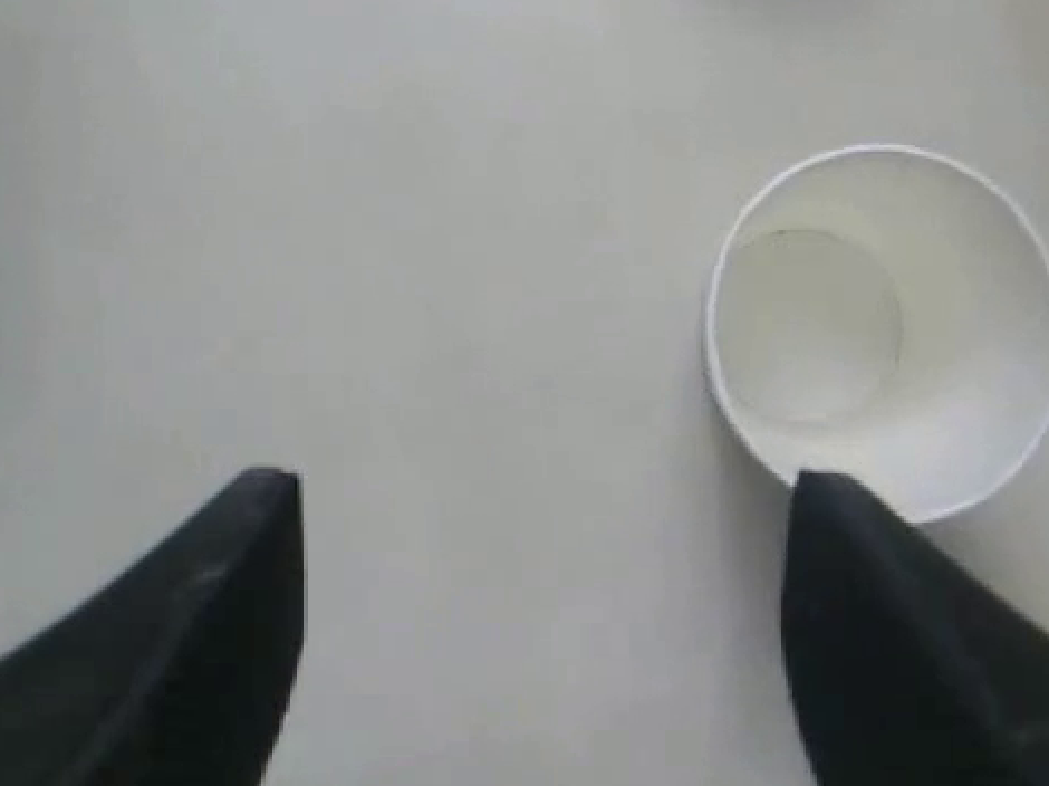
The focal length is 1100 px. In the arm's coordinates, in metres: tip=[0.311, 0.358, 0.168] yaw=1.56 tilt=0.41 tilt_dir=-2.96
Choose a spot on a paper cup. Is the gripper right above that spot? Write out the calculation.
Paper cup: at (887, 336)
Spot straight below the gripper: (594, 401)
Error right in the image ≈ 0.080 m
Error up in the image ≈ 0.020 m
Image right, in the arm's axes = (cos(yaw), sin(yaw)) = (cos(1.56), sin(1.56)) = (0.011, 1.000)
Image up, in the arm's axes = (-sin(yaw), cos(yaw)) = (-1.000, 0.011)
Move = error right × image right + error up × image up = 0.080 × (0.011, 1.000) + 0.020 × (-1.000, 0.011) = (-0.019, 0.080) m
Goal = tip + move = (0.311, 0.358) + (-0.019, 0.080) = (0.292, 0.438) m
Length of the move = √((-0.019)² + 0.080²) = 0.082 m
Lined up (within 0.02 m)? 0.082 ≥ 0.02, so no
